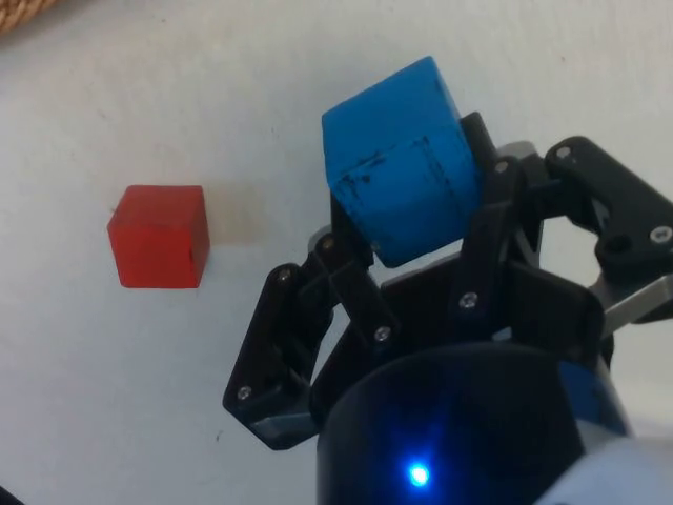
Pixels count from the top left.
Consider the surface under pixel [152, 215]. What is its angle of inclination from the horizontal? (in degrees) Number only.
89

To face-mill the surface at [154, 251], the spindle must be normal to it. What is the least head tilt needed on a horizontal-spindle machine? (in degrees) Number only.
88

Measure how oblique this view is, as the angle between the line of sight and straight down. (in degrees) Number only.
37

